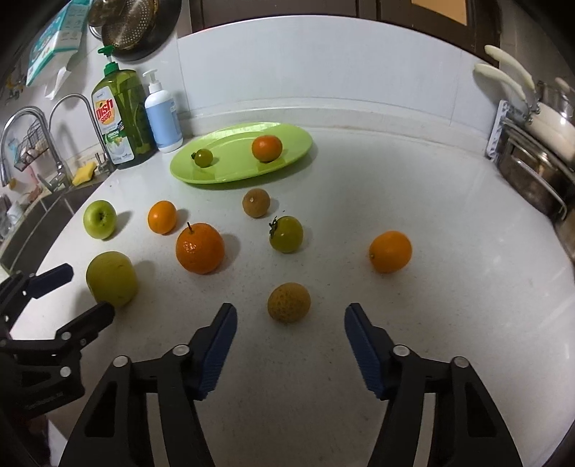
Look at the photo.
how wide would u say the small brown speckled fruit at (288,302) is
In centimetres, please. 2.7 centimetres wide.
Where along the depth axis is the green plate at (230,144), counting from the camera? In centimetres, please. I'd estimate 34.8 centimetres.
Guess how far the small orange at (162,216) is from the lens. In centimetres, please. Around 19.6 centimetres.
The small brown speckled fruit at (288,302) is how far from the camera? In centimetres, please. 13.3 centimetres.
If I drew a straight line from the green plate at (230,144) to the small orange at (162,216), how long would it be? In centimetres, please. I'd say 21.3 centimetres.
